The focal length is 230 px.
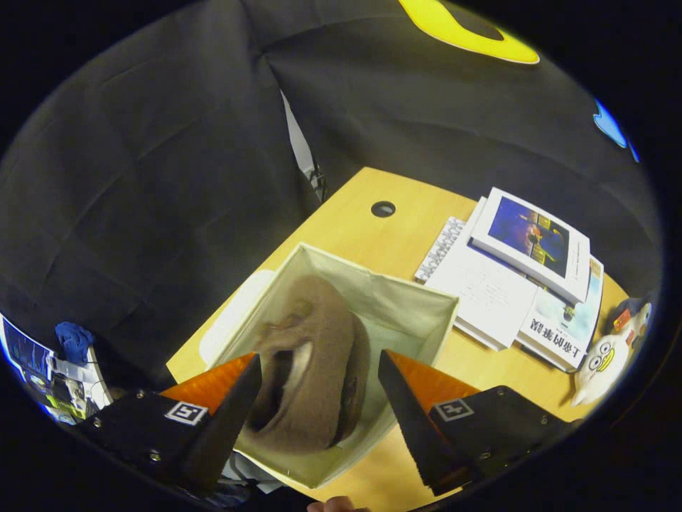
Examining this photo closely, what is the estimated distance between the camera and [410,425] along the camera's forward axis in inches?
2.98

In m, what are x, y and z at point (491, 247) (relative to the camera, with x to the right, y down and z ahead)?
(0.235, -0.018, 0.309)

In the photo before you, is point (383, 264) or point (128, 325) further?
point (128, 325)

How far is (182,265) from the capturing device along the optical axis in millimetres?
673

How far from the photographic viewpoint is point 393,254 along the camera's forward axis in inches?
18.35

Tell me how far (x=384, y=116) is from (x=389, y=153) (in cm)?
13.3

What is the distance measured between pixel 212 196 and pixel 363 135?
0.521m

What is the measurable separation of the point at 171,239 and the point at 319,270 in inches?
23.56

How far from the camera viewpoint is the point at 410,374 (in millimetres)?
109

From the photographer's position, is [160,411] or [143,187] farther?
[143,187]

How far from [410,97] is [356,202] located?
0.355 m

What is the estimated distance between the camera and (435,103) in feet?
1.292

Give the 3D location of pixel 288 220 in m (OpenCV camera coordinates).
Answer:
(-0.215, -0.173, 0.945)

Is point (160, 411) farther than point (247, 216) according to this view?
No

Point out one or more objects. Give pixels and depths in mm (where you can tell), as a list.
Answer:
- brown slip-on shoe (315, 355)
- light wooden tabletop (357, 228): 533 mm
- open storage box (421, 312): 256 mm
- white cartoon duck plush (605, 360)

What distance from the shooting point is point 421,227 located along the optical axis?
49.8cm

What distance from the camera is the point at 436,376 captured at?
103 mm

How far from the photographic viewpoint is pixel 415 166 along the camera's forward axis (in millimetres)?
595
